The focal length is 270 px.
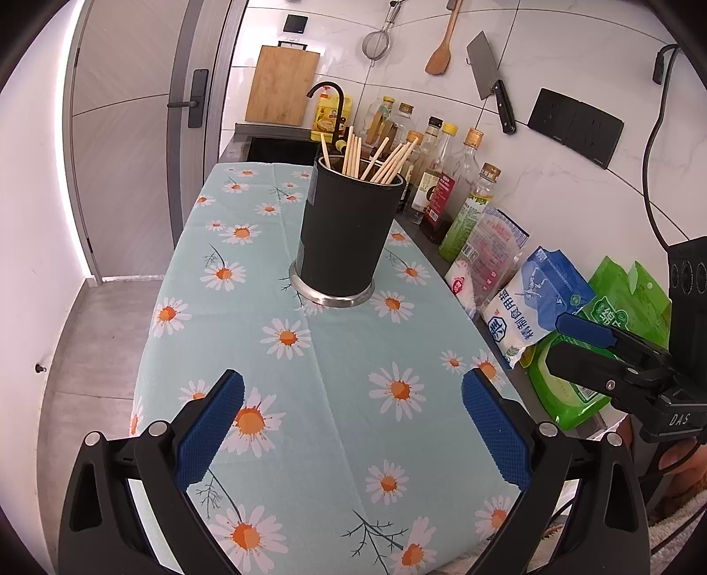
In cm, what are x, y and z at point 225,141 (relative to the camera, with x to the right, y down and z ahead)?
(-58.5, -69.4, 98.8)

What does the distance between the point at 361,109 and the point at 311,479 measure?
1.278 meters

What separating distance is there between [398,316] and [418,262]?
0.508 ft

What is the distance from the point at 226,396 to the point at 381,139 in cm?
65.7

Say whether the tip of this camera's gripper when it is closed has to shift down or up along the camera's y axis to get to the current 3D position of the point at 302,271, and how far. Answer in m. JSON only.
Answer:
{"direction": "up", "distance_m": 0.065}

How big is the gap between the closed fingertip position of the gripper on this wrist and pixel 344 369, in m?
0.157

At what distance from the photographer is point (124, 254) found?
1153 millimetres

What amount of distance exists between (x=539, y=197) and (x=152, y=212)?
5.112 ft

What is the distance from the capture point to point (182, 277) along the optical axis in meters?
0.310

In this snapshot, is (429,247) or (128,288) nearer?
(429,247)

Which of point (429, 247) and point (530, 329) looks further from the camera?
point (429, 247)

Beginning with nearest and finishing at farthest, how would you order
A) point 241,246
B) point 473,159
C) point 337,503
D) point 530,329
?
point 337,503
point 530,329
point 241,246
point 473,159

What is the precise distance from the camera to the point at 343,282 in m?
0.334

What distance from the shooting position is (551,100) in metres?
0.278

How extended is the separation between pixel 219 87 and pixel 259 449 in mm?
1278

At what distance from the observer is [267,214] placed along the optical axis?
47.4 cm

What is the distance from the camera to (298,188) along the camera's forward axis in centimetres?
59.6

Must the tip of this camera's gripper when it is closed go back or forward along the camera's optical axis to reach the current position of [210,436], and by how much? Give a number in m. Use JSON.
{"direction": "back", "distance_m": 0.055}

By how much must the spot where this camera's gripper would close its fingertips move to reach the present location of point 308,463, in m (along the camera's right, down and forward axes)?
(-0.039, 0.107, 0.068)

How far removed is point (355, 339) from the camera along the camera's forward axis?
315 millimetres

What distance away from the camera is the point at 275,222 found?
1.510 feet

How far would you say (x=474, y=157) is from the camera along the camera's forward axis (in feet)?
1.476

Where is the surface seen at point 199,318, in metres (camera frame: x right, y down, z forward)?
(-0.178, 0.025, 0.274)

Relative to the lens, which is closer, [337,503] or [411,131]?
[337,503]

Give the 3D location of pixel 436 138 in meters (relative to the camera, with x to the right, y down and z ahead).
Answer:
(0.180, -0.351, 0.518)

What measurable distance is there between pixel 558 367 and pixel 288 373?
23.2cm

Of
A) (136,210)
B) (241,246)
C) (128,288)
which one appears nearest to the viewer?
(241,246)
